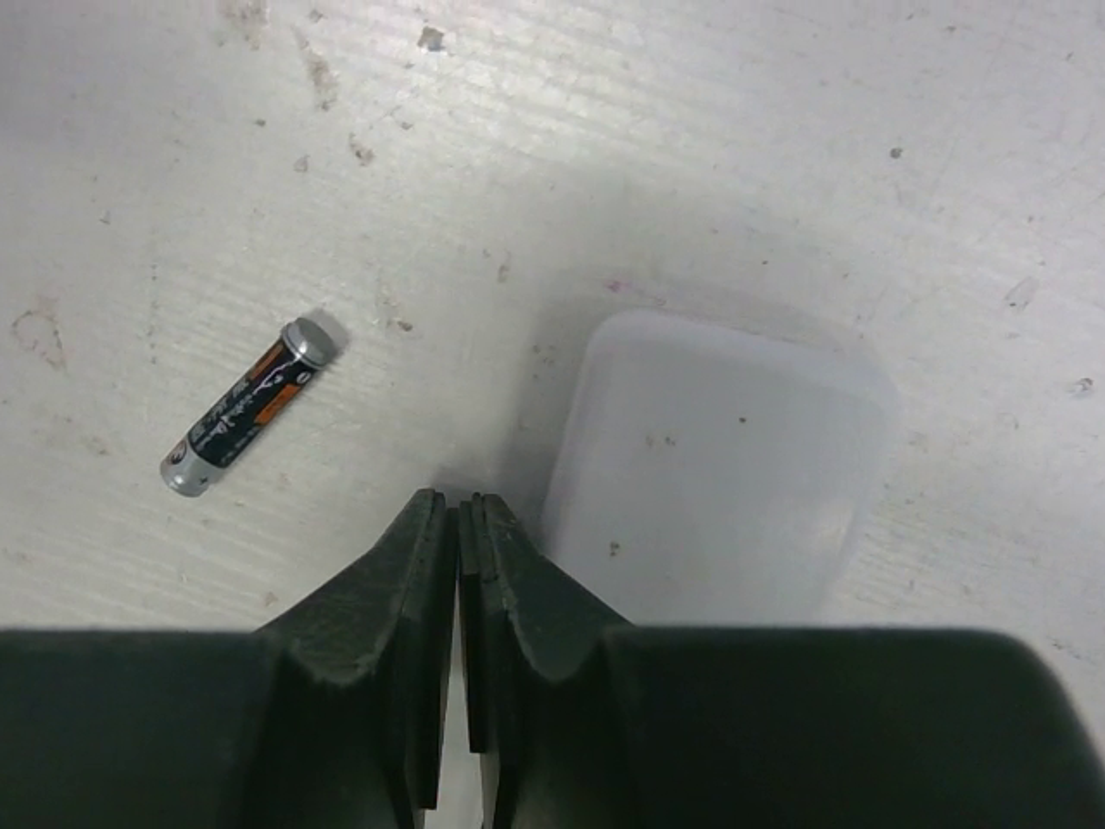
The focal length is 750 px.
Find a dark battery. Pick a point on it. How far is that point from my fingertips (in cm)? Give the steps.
Where the fingertips would meet: at (456, 505), depth ~ 14.9 cm
Dark battery: at (240, 415), depth ~ 14.0 cm
Forward = object depth - fingertip depth = 14.0 - 14.9 = -0.9 cm
Right of the fingertips ~ -4.0 cm
Down from the fingertips ~ -1.8 cm
Straight-line distance = sqrt(forward**2 + right**2 + down**2) = sqrt((-0.9)**2 + (-4.0)**2 + (-1.8)**2) = 4.5 cm
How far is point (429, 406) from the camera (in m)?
0.146
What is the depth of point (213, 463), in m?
0.144
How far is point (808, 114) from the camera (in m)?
0.126
